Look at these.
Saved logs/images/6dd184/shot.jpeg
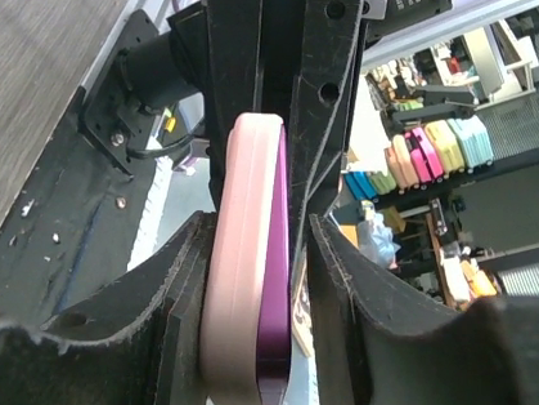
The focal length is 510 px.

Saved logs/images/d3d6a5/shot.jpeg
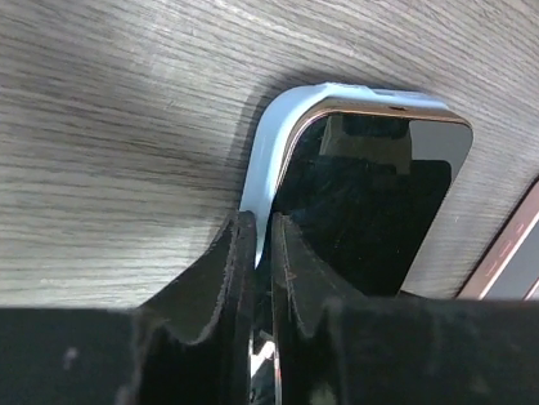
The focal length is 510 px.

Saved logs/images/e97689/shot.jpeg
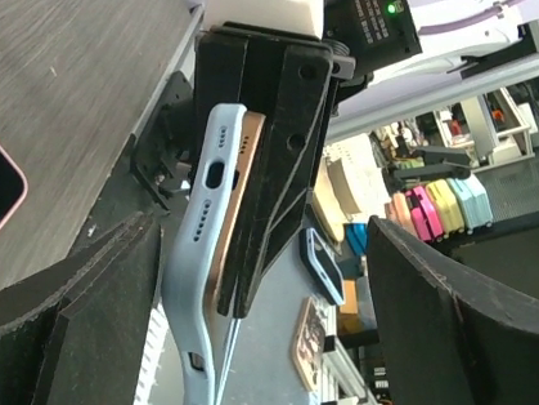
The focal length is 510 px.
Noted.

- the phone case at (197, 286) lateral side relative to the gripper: left
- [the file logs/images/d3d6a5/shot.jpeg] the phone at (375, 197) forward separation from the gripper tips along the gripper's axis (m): 0.012
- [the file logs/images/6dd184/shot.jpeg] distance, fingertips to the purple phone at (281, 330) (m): 0.049
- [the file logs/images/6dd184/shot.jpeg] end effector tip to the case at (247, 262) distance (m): 0.041
